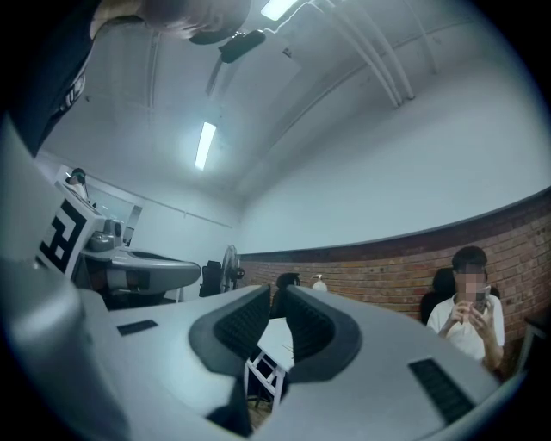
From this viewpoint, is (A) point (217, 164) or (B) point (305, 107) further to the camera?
(A) point (217, 164)

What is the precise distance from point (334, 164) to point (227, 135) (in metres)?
2.045

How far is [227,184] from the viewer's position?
350.2 cm

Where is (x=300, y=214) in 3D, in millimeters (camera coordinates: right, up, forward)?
(310, 89, 1672)

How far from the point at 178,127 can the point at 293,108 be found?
2.243 m

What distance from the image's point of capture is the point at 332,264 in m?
1.230

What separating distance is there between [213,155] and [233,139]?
698 mm

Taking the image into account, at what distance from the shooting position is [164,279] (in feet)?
0.320

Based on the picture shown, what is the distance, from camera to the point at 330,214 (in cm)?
129.3

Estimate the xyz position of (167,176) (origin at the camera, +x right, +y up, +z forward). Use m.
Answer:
(-2.875, 1.196, 2.701)

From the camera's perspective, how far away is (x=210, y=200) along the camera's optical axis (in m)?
3.330

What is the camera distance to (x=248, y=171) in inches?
116.91

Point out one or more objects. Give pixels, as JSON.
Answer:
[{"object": "white table", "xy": [275, 332]}]

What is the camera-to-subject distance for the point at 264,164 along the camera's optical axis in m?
2.634

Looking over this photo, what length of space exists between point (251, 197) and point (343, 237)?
2.836m

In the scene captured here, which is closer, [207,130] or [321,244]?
[321,244]

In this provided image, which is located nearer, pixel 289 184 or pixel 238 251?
pixel 289 184

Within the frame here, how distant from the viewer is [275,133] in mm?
2041
